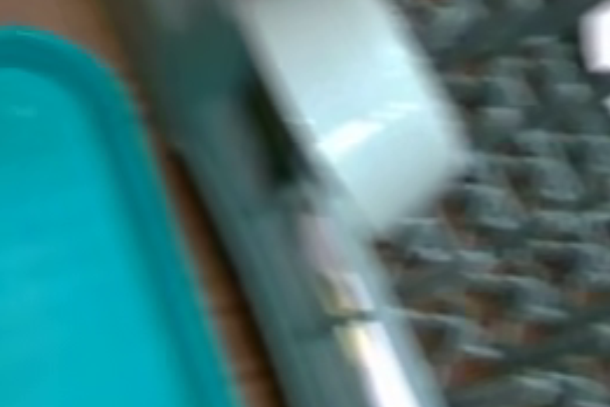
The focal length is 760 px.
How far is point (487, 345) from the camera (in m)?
0.388
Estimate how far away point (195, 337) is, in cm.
32.0
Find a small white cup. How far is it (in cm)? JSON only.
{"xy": [344, 66], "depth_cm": 26.8}
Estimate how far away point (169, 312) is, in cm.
32.5
